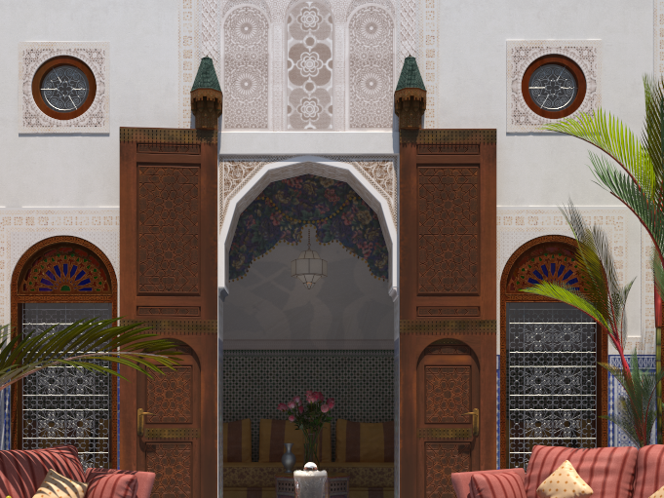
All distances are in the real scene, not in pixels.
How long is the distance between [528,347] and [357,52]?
323 centimetres

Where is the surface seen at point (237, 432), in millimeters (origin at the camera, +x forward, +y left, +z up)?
(7031, 795, -1525)

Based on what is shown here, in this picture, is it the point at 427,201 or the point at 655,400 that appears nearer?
the point at 655,400

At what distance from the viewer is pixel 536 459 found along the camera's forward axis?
4.24 meters

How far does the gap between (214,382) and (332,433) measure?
8.27ft

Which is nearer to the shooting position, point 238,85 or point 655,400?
point 655,400

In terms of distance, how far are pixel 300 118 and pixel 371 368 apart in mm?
2750

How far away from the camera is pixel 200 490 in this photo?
4.87 m

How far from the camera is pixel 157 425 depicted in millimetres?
4915

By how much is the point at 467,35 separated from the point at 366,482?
3.28 meters

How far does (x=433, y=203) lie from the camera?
5.23 m

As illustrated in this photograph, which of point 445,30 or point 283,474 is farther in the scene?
point 283,474

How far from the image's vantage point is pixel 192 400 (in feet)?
16.3

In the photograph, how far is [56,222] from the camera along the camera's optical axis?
522cm

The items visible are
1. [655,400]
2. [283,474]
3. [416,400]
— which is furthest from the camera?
[283,474]

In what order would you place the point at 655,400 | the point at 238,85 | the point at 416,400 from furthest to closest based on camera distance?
the point at 238,85 → the point at 416,400 → the point at 655,400

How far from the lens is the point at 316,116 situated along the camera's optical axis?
5382mm

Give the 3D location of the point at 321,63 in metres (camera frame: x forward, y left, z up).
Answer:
(5.44, 0.07, 1.08)

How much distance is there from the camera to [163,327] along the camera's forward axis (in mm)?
5019

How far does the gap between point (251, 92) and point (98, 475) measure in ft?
8.23

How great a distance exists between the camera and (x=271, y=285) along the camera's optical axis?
7510mm

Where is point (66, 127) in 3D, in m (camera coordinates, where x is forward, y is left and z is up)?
(5.33, 1.60, 0.72)

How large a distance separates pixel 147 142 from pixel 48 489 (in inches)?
86.1
